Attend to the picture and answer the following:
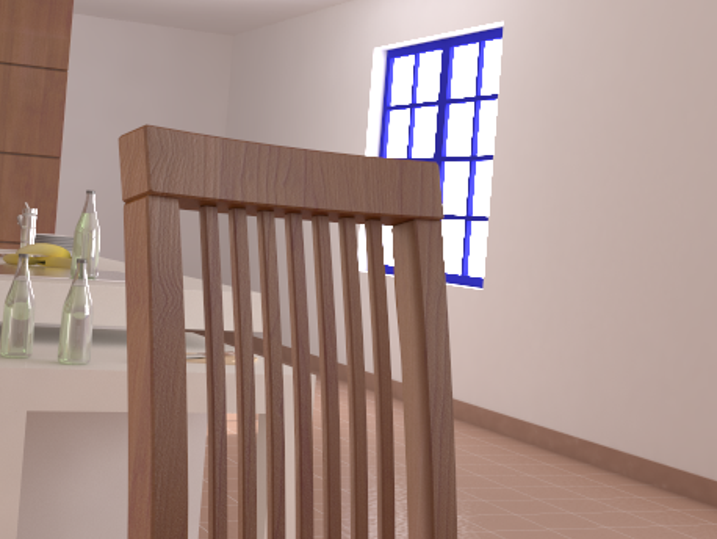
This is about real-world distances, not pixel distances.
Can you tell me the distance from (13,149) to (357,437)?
5403mm

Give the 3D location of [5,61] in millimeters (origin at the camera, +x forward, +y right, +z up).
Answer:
(6321, -1581, 934)

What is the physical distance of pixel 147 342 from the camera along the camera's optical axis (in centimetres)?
107

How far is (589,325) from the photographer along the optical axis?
6379mm

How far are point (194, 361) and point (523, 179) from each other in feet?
13.0

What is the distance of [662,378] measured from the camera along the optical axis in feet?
19.1

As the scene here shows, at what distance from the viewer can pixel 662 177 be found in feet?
19.4

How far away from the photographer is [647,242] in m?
5.99

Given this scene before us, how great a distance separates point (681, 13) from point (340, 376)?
3952 millimetres

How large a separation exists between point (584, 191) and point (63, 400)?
12.9ft

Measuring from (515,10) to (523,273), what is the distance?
4.57 ft

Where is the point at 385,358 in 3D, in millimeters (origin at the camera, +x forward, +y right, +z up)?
(1258, 25, -80)

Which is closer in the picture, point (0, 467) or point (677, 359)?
point (0, 467)

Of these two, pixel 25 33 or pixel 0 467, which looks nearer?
pixel 0 467

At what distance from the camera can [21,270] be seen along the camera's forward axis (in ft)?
10.3

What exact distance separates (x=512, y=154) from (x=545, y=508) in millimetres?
2457

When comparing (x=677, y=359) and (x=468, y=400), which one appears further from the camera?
(x=468, y=400)

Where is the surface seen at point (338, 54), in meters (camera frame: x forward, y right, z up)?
(9.42, -0.13, 1.47)

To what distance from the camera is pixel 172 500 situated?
107 centimetres

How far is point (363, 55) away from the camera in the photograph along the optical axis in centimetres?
903

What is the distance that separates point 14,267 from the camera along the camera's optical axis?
158 inches

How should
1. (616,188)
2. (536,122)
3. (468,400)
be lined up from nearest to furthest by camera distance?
(616,188) < (536,122) < (468,400)

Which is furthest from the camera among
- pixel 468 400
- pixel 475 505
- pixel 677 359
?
pixel 468 400
